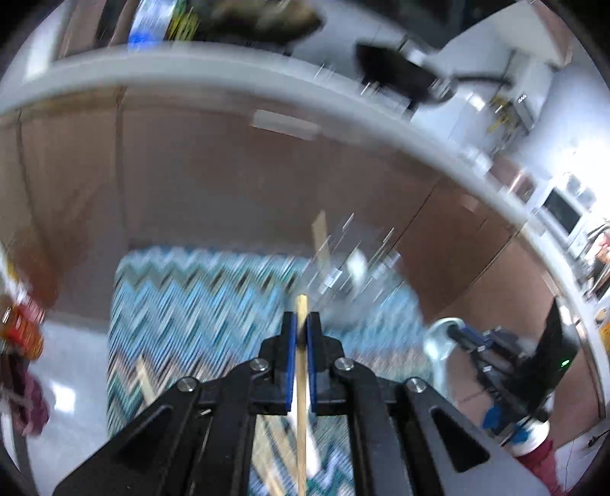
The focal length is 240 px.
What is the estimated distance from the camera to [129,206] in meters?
0.307

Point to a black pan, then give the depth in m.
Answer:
[400, 77], 0.415 m

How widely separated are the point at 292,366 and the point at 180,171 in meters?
0.321

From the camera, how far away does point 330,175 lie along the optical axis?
0.353 metres

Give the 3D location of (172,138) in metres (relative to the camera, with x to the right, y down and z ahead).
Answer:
(-0.177, -0.161, 0.253)

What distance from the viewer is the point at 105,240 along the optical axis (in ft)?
1.102

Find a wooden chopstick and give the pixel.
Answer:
(300,401)

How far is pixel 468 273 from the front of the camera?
2.465 feet

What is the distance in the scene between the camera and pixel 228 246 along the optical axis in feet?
1.391

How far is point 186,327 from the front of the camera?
308mm

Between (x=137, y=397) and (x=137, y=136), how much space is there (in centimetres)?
34.9

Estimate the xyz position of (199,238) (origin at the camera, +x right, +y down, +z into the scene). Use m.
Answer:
(-0.185, -0.033, 0.394)

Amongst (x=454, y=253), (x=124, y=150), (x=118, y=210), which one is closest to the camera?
(x=124, y=150)

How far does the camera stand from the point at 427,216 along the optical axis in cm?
46.7

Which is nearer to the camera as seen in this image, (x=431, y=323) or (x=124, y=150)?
(x=124, y=150)

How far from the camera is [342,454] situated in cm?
24.2

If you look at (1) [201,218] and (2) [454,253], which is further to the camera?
(2) [454,253]

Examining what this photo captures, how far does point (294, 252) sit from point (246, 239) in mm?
102

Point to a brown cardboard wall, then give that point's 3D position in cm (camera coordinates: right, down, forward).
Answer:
(228, 183), at (-11.1, -11.0, 32.8)

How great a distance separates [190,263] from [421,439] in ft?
1.377
